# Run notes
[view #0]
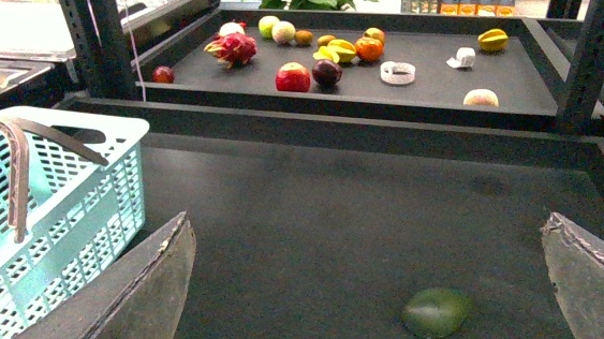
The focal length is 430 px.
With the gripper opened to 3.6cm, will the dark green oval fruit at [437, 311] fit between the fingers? No
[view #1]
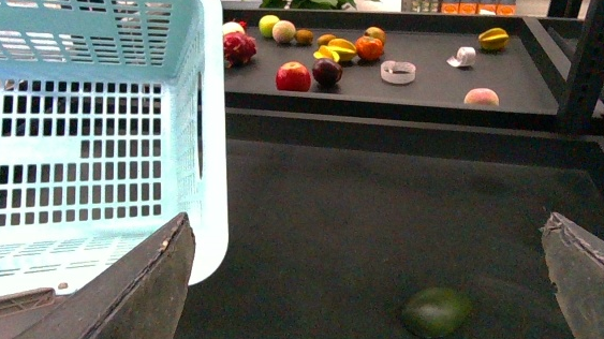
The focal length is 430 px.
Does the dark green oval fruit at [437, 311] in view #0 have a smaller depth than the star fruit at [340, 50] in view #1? Yes
